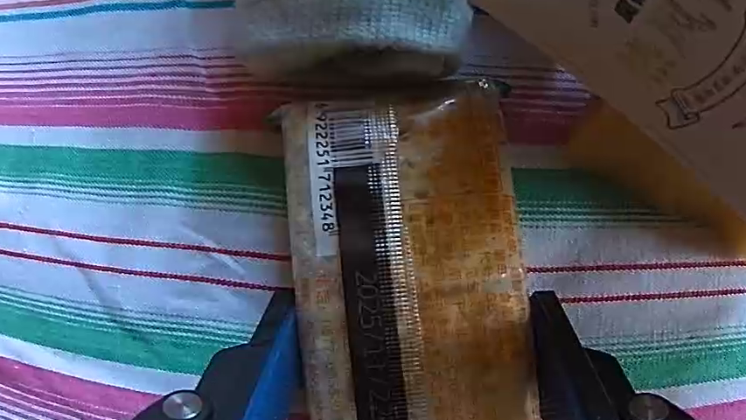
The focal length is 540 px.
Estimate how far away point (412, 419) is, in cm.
10.0
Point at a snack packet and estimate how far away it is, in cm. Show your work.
Pixel: (415, 295)
Endpoints: (299, 326), (527, 294)
Size in pixels = √((527 − 299)² + (326 − 294)²) = 230 px
Real size ≈ 4.8 cm
Depth = focal length × real size ÷ size in pixels = 540 × 4.8 ÷ 230 = 11.3 cm
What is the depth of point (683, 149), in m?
0.090
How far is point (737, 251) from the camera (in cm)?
12.7
